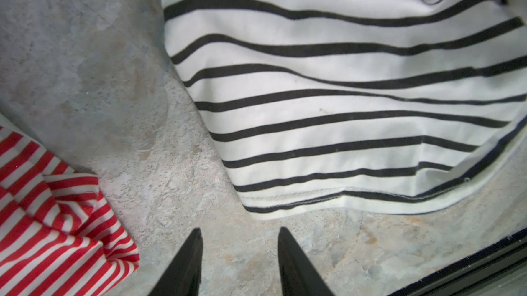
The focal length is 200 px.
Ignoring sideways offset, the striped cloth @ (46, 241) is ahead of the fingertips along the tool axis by 9 mm.
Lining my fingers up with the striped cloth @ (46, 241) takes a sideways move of 105 mm to the left.
